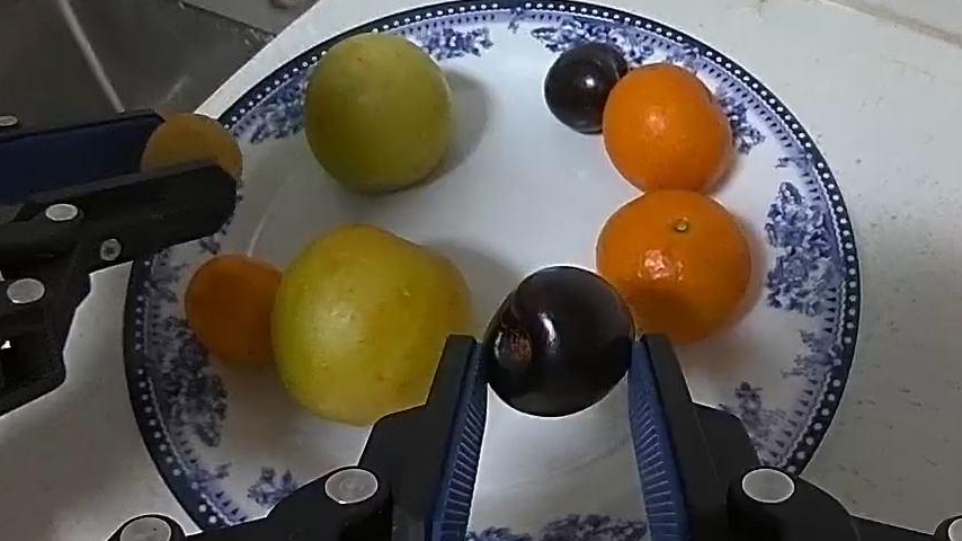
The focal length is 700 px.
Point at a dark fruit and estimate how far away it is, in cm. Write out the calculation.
Pixel: (561, 336)
Edges: (502, 399), (612, 289)
Size in the image = sqrt((612 - 502)**2 + (399 - 289)**2) = 156 px
Real size ~ 2.7 cm
Distance = focal length * real size / size in the image = 700 * 2.7 / 156 = 12.1 cm
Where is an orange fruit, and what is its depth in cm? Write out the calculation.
Pixel: (674, 255)
Edges: (635, 200), (723, 326)
Size in the image = sqrt((723 - 635)**2 + (326 - 200)**2) = 154 px
Real size ~ 3.9 cm
Distance = focal length * real size / size in the image = 700 * 3.9 / 154 = 17.7 cm
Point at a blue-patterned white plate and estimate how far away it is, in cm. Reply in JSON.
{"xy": [524, 193], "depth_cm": 21.4}
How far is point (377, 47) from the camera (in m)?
0.204
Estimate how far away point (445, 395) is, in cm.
10.0
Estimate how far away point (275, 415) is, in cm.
16.6
